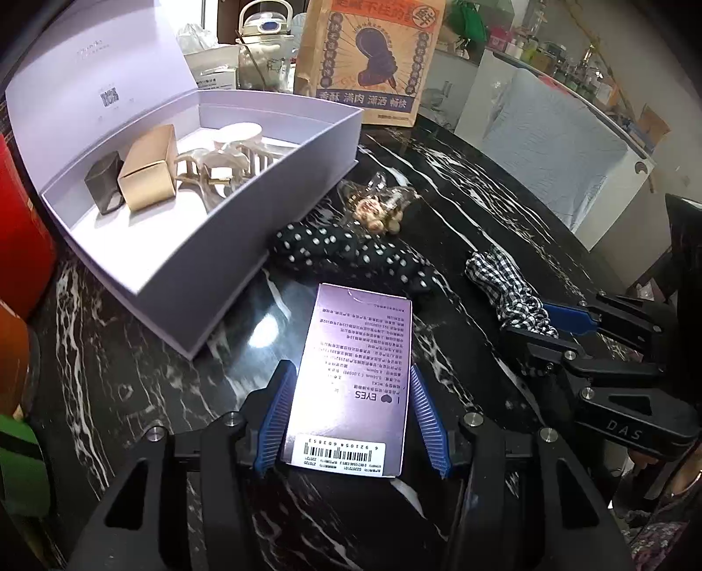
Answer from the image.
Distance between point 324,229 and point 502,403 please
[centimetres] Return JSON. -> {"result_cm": 14.7}
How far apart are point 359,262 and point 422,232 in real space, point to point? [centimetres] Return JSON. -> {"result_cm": 7.9}
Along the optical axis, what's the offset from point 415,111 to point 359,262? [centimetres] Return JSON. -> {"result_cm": -15.6}
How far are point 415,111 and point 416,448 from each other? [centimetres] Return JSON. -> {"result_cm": 38.5}
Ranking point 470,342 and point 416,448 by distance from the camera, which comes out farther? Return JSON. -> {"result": "point 470,342"}
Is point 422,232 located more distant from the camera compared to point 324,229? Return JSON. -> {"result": true}
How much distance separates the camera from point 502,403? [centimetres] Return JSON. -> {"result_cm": 13.2}
